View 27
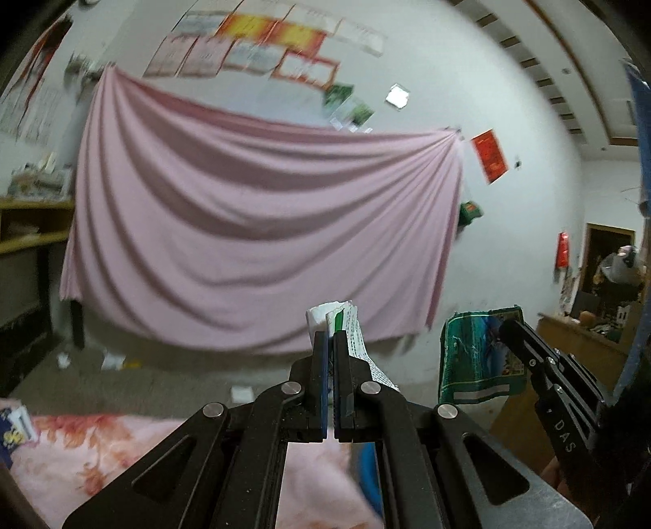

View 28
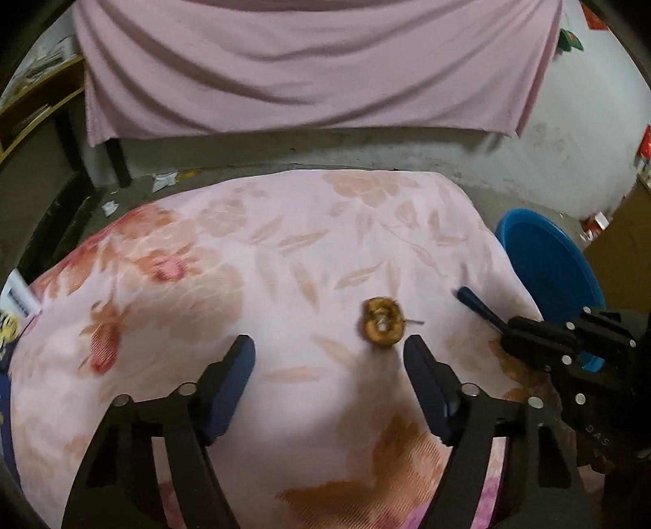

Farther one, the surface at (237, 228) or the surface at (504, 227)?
The surface at (504, 227)
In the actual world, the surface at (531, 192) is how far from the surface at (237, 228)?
1792 mm
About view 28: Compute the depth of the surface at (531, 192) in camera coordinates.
1160 mm
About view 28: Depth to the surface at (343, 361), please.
112 mm
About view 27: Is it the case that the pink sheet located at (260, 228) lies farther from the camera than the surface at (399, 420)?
Yes
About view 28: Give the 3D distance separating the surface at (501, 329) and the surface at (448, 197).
114 mm
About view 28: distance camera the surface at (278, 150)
935 mm
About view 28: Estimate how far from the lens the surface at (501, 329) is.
124 mm
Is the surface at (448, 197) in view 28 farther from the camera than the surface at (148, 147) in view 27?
No
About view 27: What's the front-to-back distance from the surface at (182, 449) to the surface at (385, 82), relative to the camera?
945 mm
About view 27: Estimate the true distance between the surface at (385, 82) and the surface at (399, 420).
1429 mm
